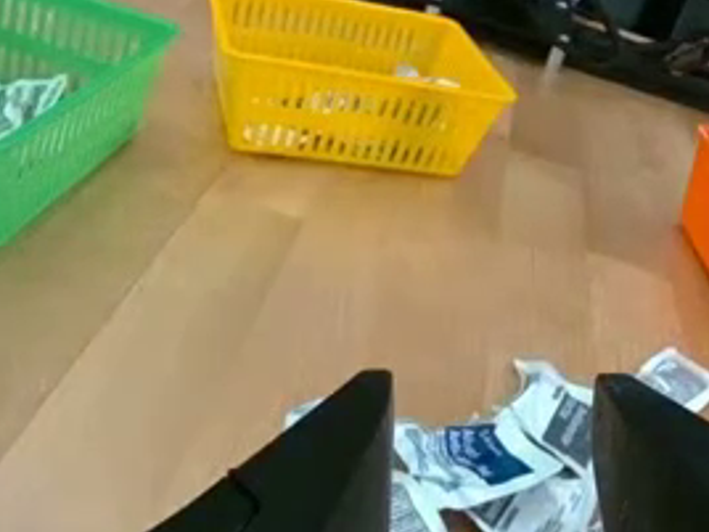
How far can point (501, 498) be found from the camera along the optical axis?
27.4 centimetres

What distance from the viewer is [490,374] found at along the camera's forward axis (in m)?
0.340

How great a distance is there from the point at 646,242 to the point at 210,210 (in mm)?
242

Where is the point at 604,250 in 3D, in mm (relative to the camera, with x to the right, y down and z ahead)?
(134, -8, 452)

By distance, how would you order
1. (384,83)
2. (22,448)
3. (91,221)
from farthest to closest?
(384,83) > (91,221) > (22,448)

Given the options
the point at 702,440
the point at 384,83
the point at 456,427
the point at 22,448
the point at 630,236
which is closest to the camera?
the point at 702,440

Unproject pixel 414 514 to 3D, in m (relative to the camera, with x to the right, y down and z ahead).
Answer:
(0.018, 0.075, 0.259)

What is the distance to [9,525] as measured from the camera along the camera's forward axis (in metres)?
0.233

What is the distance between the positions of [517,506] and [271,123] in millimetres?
232

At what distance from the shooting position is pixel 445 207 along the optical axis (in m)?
0.446

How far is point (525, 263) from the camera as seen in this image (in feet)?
1.377

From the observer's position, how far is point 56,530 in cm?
23.5

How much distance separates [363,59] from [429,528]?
0.327m

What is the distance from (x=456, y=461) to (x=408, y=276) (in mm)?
119

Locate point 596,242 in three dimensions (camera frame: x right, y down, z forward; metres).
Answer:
(0.131, -0.013, 0.455)

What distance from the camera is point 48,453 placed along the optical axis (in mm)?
255

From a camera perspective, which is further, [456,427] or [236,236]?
[236,236]

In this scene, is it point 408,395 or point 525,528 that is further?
point 408,395

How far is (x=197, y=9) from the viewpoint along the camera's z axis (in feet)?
1.935

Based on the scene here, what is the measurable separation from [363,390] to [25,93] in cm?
35.9

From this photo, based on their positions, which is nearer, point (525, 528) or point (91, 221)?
point (525, 528)

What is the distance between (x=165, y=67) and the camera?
0.497 m

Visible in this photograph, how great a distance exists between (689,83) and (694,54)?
0.025 m
